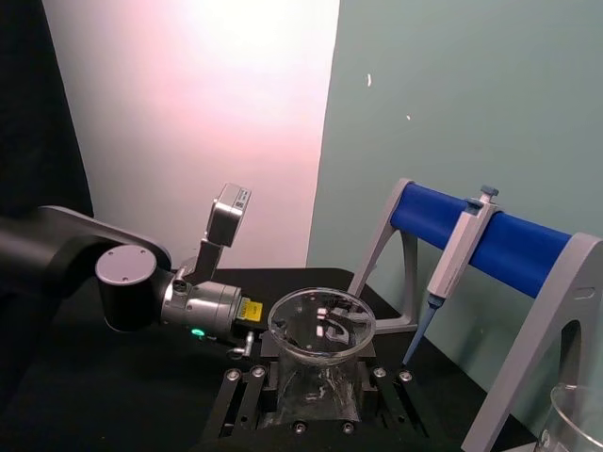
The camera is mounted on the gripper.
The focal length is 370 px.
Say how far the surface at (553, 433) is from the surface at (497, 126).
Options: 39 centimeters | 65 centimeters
39 centimeters
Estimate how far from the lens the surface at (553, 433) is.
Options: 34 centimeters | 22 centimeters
34 centimeters
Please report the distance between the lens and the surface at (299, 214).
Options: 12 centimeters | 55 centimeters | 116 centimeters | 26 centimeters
116 centimeters
